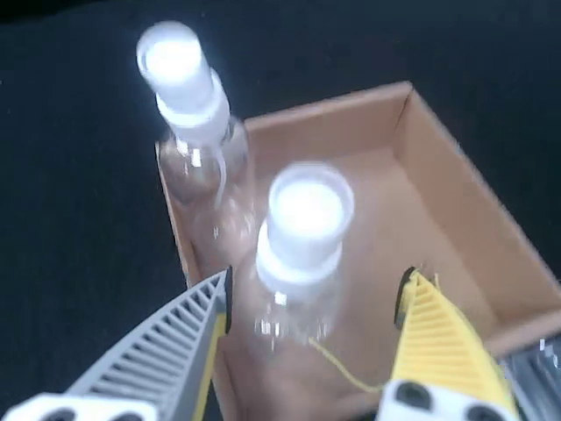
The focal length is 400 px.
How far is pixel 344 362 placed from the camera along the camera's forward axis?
0.22 meters

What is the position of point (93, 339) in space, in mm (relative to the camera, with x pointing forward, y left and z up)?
(220, 97, -74)

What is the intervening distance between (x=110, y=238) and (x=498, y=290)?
22.9cm

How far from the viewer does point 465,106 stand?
1.026 feet

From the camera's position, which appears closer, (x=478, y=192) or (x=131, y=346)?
(x=131, y=346)

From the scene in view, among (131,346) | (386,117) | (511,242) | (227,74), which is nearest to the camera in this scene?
(131,346)

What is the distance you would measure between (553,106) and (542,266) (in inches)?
7.46

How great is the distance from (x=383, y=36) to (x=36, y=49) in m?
0.30

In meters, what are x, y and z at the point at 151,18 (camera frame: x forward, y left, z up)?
(0.362, 0.108, 0.169)

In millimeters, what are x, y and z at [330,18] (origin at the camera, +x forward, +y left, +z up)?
(363, -54, 169)

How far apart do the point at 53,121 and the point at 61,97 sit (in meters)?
0.02

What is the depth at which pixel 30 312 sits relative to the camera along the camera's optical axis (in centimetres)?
22.8

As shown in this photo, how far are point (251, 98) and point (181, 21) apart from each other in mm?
114

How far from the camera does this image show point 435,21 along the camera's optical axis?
0.36m

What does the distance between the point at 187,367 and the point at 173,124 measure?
0.07m

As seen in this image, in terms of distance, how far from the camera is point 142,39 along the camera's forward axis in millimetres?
348

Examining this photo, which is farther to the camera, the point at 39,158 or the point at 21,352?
the point at 39,158

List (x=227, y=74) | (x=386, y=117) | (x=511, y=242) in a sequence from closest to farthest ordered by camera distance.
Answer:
(x=511, y=242) < (x=386, y=117) < (x=227, y=74)

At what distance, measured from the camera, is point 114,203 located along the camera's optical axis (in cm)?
26.5

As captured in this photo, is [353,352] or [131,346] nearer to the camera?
[131,346]

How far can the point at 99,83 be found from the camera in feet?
1.05

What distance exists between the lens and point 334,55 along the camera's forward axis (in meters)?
0.34

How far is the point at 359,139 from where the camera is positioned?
10.26 inches
